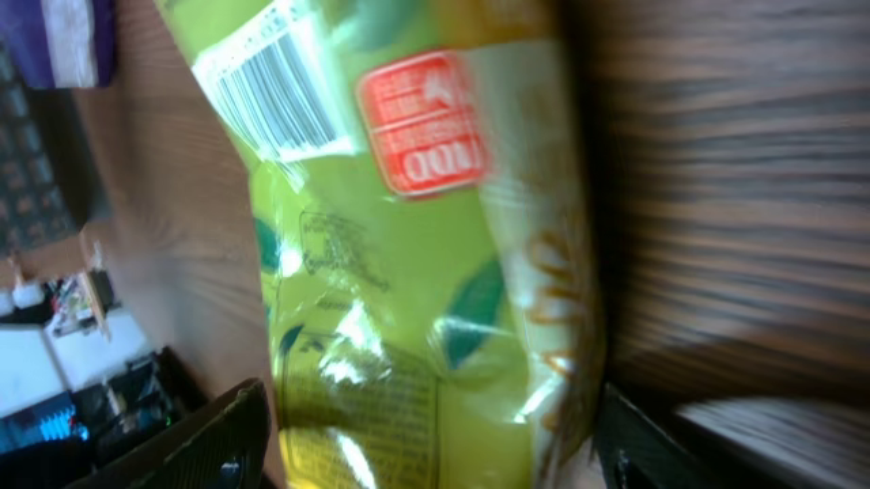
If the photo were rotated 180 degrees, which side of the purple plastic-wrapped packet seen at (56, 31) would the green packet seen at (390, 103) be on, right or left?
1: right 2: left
2
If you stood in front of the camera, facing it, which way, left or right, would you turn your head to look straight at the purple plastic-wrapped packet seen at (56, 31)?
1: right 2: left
1
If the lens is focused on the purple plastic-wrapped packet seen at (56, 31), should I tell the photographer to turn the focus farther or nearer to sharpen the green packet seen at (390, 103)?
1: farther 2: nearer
2
